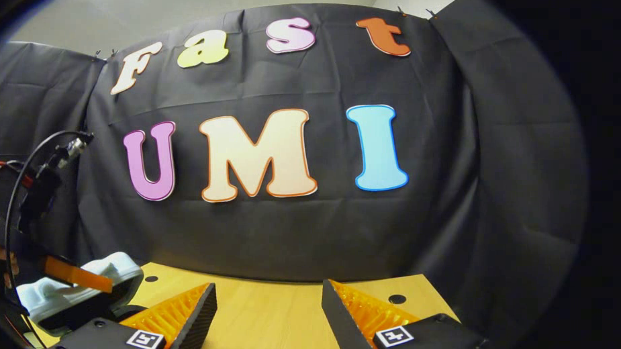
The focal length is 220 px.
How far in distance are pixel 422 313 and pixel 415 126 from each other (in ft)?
2.18

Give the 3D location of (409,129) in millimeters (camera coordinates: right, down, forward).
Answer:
(342, -174, 664)

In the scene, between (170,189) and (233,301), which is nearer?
(233,301)

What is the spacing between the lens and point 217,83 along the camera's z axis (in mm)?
673

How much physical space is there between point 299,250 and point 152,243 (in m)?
0.59

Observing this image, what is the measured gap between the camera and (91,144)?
611 millimetres

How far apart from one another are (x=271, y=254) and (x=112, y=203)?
2.392ft

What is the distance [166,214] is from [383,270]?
80.8cm

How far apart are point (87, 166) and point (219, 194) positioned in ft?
2.54

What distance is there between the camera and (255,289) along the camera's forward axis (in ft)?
1.99

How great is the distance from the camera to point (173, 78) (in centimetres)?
66.6

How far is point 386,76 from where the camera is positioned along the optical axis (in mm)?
681

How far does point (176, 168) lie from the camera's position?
0.63 meters

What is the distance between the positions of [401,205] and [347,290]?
1.936 feet

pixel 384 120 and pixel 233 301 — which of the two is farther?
pixel 384 120

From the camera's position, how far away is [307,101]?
2.213ft

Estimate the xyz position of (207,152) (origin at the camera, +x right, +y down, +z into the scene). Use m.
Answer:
(-0.329, -0.086, 0.637)

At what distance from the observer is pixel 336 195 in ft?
2.12

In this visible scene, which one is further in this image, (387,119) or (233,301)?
(387,119)

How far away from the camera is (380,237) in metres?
0.65

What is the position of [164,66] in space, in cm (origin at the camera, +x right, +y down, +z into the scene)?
(-60.2, -56.7, 67.0)
